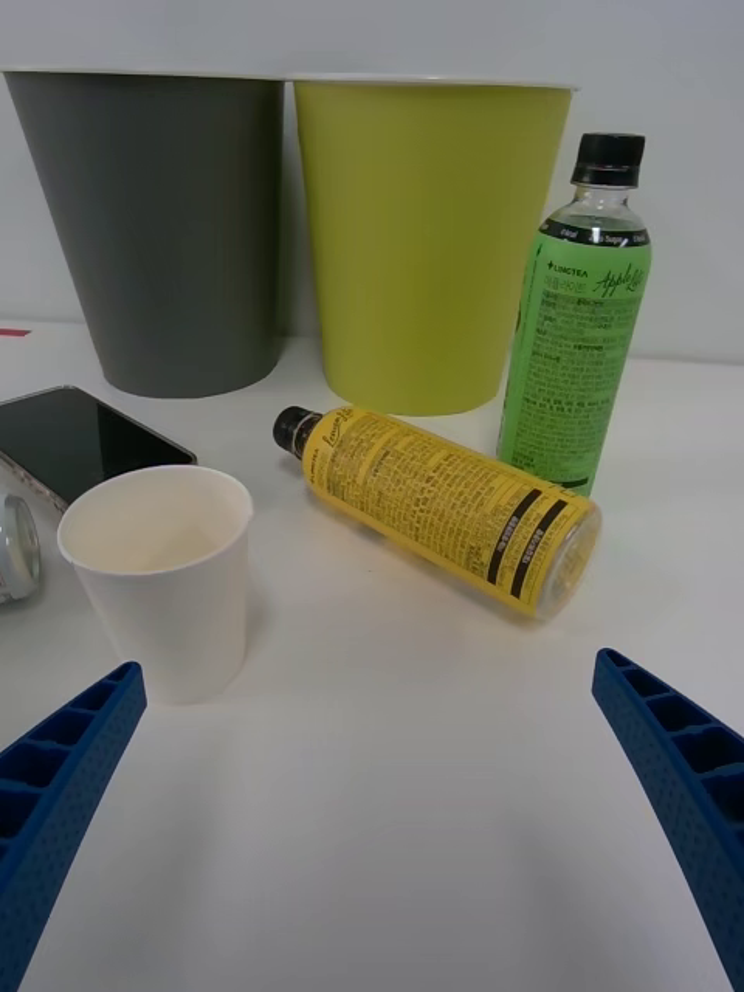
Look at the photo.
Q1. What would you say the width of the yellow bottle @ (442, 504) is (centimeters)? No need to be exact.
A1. 6 cm

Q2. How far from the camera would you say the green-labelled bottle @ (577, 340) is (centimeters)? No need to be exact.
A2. 32 cm

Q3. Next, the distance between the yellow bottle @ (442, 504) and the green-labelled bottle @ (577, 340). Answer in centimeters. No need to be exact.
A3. 11 cm

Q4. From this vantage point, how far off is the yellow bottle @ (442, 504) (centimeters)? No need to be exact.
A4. 30 cm

